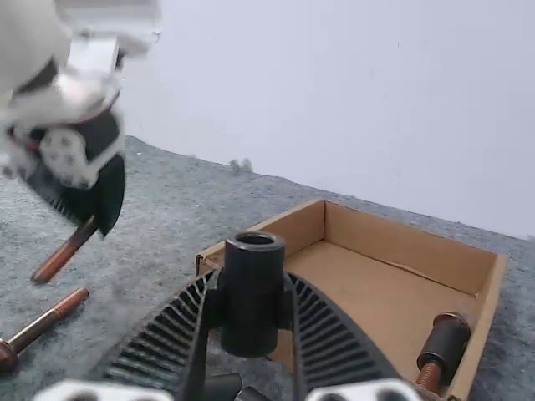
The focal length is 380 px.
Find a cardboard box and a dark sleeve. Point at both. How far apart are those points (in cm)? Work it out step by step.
Cardboard box: pixel (401, 242), depth ≈ 30.7 cm
Dark sleeve: pixel (252, 313), depth ≈ 11.0 cm
Difference across the image ≈ 11.0 cm
Depth difference = 30.7 − 11.0 = 19.7 cm
Straight-line distance = √(difference across the image² + depth difference²) = √(11.0² + 19.7²) = 22.6 cm
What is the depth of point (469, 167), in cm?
38.8
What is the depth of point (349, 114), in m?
0.439
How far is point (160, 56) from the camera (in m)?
0.572
